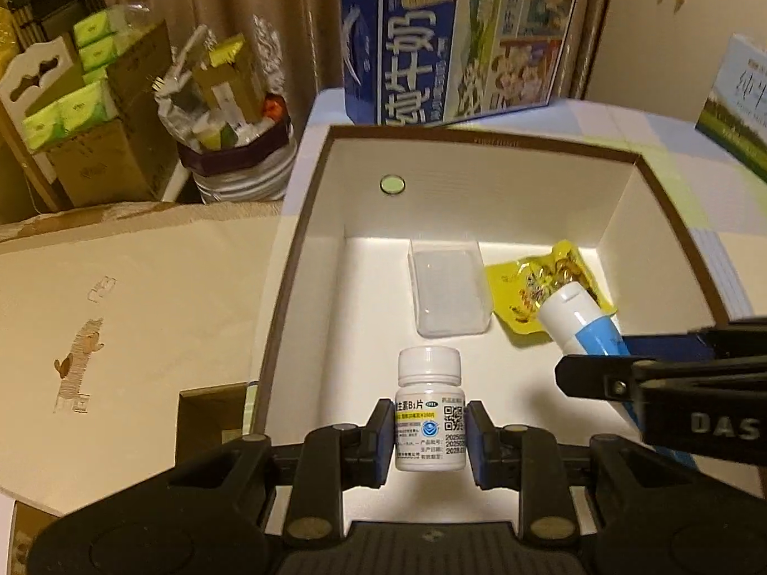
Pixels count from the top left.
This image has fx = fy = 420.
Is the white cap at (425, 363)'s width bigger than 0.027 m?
no
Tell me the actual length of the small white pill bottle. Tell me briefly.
About 0.043 m.
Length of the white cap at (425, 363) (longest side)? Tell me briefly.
0.022 m, roughly.
